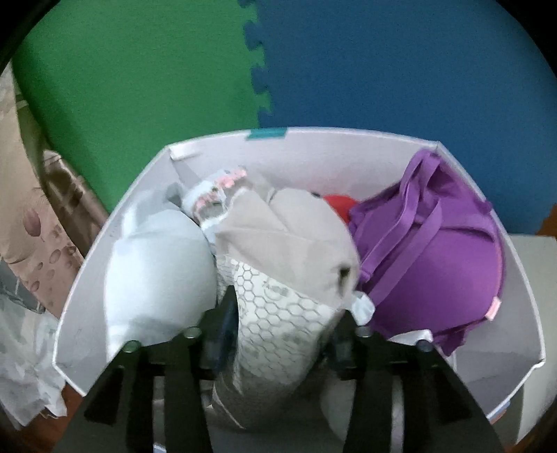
Range to the beige bra at 288,237 (centimeters)? A rough figure will do.
Answer: About 9 centimetres from the camera.
The white bra at 156,272 — depth (centimeters)? A rough figure will do.
Answer: Its depth is about 9 centimetres.
Need the farther of the white shoe box at 348,139 and the purple bra at 434,251 from the camera.
Answer: The white shoe box is further away.
What's the length of the vector from the purple bra at 434,251 to the beige bra at 288,237 (centimeters)? A rough figure will do.
Answer: Approximately 8 centimetres.
For this photo, is the spot at 412,281 or the spot at 161,176 closer to the camera?
Answer: The closer one is the spot at 412,281.
